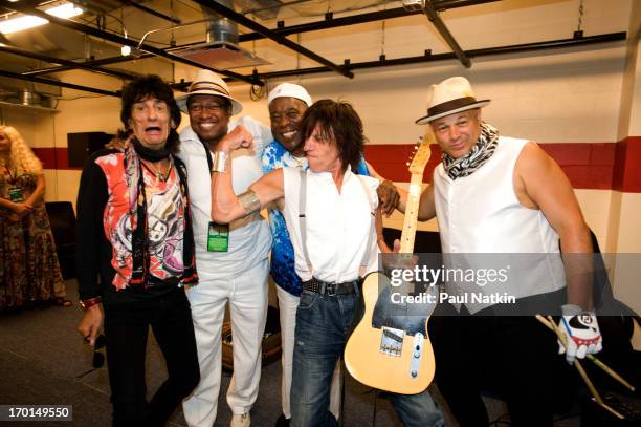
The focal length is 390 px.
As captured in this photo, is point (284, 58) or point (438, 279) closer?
point (438, 279)

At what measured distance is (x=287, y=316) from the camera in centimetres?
228

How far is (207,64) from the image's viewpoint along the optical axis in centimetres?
438

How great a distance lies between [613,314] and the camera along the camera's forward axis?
9.16 feet

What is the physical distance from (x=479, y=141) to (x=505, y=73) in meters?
3.04

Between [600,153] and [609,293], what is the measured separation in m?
1.94

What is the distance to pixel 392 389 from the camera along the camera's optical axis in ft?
5.43

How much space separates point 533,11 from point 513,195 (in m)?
3.52

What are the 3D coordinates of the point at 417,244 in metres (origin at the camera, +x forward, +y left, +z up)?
(4.08, -1.01, -0.33)

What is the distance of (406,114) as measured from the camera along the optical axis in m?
5.00

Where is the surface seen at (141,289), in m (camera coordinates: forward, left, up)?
(1.79, 0.82, -0.35)

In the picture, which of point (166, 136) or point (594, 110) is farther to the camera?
point (594, 110)

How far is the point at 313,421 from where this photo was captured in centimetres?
168

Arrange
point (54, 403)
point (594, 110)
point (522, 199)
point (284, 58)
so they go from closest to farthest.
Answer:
point (522, 199), point (54, 403), point (594, 110), point (284, 58)

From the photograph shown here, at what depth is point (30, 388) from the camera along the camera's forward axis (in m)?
2.91

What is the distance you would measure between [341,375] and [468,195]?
110cm

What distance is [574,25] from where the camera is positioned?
4.00 meters

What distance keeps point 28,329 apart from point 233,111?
11.3 ft

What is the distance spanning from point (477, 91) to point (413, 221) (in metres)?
3.18

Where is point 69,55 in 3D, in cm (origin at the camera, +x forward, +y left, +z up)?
(608, 390, 246)

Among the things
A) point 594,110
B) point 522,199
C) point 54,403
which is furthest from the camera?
point 594,110

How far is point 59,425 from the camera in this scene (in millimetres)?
2500
